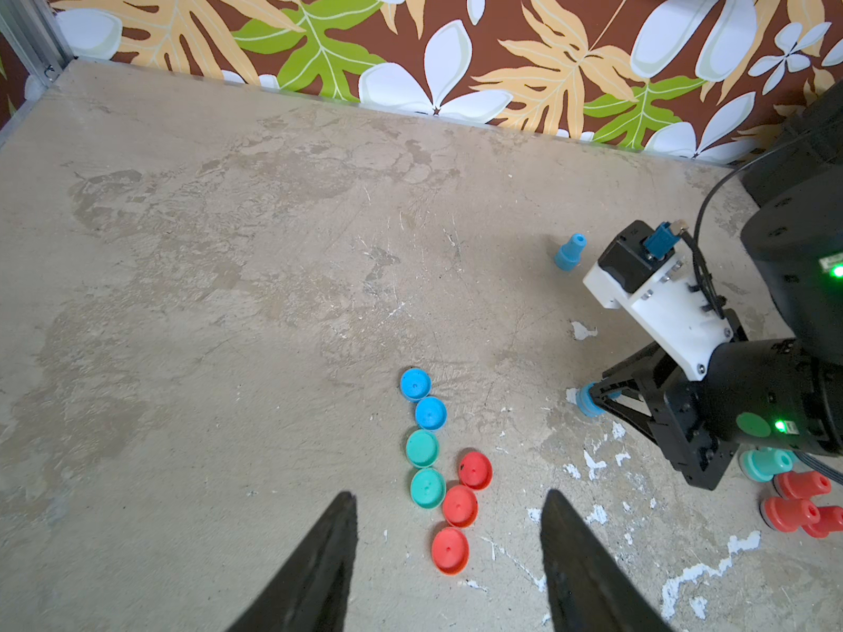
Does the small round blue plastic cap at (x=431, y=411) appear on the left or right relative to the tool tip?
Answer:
left
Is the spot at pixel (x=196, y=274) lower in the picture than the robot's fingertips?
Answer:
no
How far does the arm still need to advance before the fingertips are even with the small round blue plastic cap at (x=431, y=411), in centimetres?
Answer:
16 centimetres
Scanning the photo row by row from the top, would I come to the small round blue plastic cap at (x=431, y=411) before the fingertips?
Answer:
yes
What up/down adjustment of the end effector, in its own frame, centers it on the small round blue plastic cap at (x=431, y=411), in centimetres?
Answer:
down: 11 centimetres
